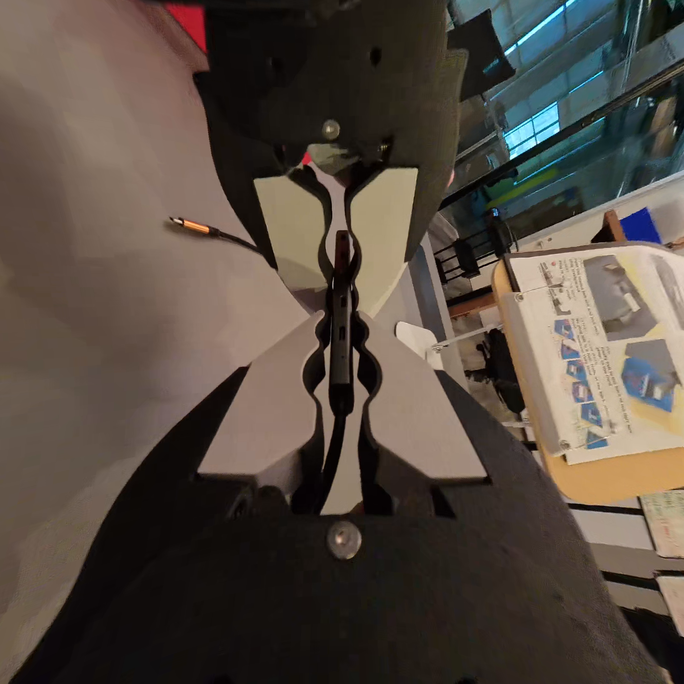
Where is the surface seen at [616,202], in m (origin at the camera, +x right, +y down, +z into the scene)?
(2.985, -1.513, 3.121)

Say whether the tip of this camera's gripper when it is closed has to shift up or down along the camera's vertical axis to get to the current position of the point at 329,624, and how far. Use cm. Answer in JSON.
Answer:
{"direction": "down", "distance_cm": 5.5}

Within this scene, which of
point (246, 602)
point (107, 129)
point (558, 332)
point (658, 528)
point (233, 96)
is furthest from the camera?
point (658, 528)

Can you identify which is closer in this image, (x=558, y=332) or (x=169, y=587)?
(x=169, y=587)

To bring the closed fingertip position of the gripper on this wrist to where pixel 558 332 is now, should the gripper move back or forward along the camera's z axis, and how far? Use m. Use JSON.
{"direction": "forward", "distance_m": 0.240}

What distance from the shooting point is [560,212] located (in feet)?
14.578

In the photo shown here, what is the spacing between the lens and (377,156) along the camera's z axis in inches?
4.27

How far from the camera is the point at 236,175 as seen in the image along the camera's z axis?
4.44 inches

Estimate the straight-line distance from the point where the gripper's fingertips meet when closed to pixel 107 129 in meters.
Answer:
0.231

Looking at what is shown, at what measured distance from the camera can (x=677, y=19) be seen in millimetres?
3392

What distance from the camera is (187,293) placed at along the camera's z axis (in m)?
0.225

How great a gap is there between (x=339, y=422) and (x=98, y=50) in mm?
338

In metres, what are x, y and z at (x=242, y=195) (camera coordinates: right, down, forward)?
(-0.041, -0.060, 0.117)

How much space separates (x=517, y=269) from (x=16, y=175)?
501 mm

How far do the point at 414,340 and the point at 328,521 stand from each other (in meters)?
0.483

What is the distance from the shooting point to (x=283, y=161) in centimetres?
11.3

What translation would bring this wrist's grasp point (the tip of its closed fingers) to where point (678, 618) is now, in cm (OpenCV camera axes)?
(126.2, 105.4, 92.6)

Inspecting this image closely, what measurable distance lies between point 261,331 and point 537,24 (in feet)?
23.367

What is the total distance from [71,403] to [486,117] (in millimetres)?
5958

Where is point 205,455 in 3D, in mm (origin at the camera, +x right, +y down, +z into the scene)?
(-32, 26, 67)

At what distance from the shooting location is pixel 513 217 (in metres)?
4.971

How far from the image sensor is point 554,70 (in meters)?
4.636

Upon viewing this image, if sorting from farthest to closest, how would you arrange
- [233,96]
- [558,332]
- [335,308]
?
1. [558,332]
2. [335,308]
3. [233,96]

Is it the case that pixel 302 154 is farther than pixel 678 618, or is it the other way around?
pixel 678 618

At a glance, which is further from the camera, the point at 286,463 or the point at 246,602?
the point at 286,463

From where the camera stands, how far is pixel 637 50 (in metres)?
3.944

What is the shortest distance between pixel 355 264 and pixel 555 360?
1.209 ft
